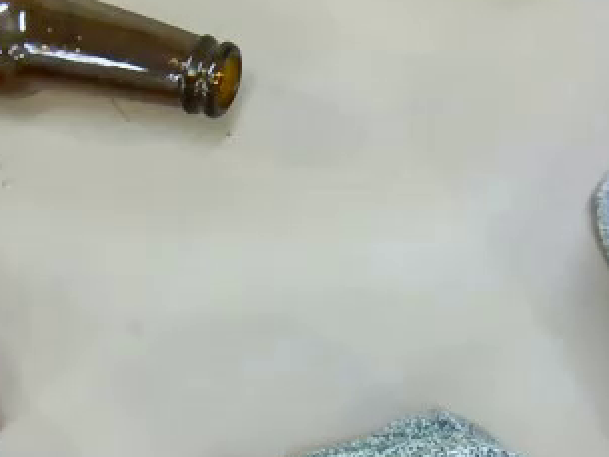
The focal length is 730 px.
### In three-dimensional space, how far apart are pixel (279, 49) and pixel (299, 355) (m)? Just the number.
0.111

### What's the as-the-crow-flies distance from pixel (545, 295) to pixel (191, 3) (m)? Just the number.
0.168

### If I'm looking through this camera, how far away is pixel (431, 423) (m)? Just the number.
0.227

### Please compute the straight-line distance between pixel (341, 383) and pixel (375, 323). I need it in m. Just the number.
0.023

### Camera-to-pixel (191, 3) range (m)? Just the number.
0.272

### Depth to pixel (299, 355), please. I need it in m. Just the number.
0.241

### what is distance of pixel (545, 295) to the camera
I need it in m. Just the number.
0.235

